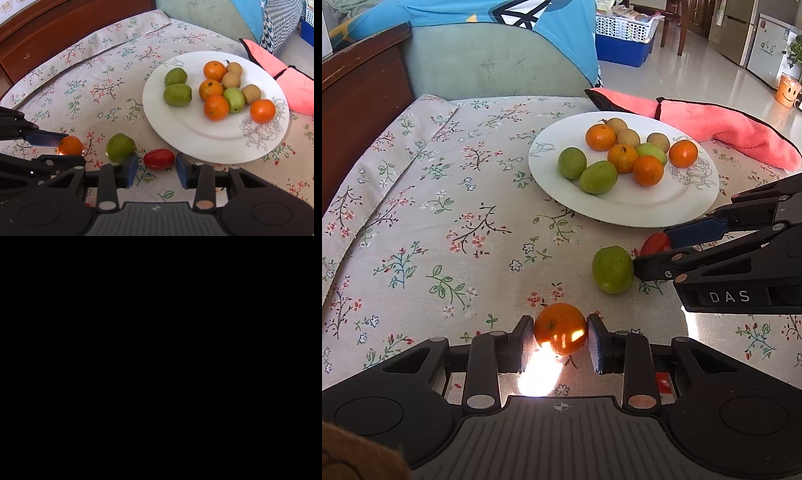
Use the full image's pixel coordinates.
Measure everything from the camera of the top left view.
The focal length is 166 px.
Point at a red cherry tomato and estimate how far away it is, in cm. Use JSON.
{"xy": [159, 159], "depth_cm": 15.7}
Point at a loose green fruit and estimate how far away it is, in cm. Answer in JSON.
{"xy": [119, 147], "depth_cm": 16.0}
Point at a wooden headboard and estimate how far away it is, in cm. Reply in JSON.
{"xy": [69, 19], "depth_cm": 28.4}
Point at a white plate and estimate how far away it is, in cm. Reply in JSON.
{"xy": [193, 136], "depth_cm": 17.5}
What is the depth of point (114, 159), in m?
0.16
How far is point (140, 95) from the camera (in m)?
0.24
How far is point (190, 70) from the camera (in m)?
0.25
